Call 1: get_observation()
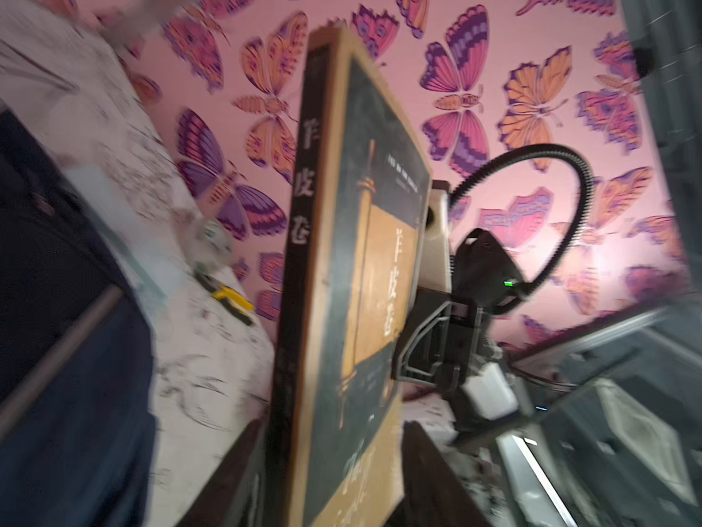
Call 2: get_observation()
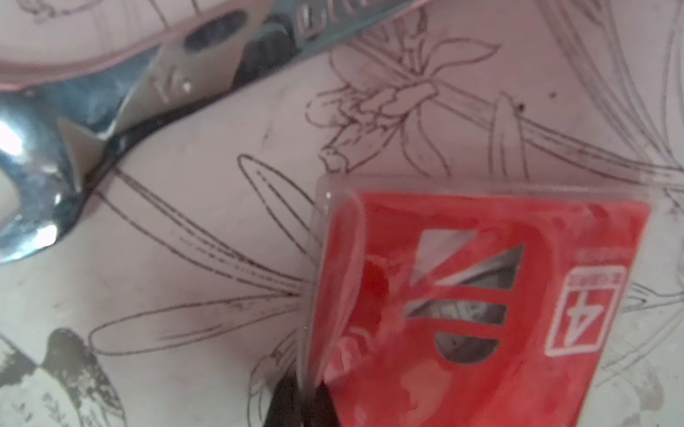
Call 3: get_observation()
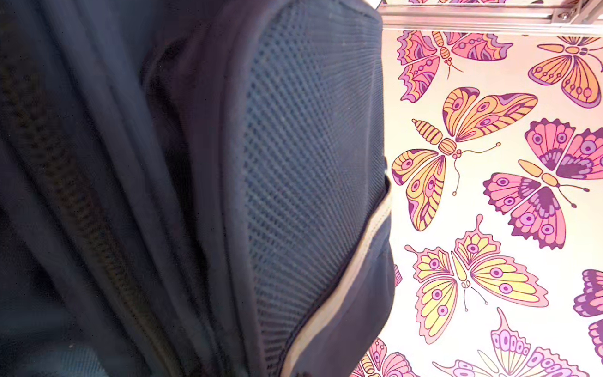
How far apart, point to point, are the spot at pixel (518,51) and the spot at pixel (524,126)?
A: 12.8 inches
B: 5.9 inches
B: 5.9 inches
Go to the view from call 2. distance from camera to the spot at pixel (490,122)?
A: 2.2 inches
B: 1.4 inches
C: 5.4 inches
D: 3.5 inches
D: 3.5 inches
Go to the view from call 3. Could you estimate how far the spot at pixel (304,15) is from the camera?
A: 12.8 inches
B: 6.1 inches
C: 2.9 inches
C: 2.9 inches
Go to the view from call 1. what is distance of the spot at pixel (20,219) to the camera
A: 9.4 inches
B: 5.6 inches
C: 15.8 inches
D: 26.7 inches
A: 9.4 inches
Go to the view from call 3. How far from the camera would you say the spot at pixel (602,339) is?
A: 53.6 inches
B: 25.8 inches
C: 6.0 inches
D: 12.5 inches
B: 25.8 inches
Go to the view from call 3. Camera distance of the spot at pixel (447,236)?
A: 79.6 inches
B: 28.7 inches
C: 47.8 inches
B: 28.7 inches
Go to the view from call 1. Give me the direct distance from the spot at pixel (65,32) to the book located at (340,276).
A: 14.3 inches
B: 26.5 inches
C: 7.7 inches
B: 26.5 inches
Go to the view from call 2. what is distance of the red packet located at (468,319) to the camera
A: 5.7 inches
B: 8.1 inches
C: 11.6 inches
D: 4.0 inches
D: 4.0 inches
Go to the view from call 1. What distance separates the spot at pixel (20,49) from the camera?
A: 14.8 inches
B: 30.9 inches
A: 14.8 inches
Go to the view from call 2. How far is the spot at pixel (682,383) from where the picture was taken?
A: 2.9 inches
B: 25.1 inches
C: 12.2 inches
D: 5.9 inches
D: 5.9 inches
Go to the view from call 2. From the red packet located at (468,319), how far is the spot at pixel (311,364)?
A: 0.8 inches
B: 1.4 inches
B: 1.4 inches
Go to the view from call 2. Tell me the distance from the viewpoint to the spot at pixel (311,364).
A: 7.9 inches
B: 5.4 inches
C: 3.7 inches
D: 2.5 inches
C: 3.7 inches
